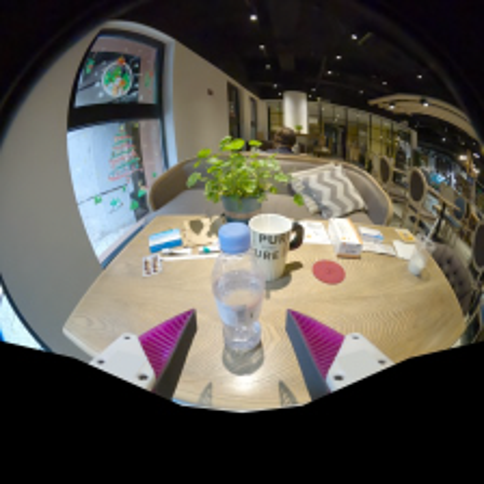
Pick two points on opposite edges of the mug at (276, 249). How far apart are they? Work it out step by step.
Physical size: about 14.1 cm
Edges: (276, 214), (276, 277)
Size in the image = 277 - 214 = 63 px
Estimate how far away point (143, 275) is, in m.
0.439
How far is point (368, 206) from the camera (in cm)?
121.4
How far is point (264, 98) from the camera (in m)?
4.723
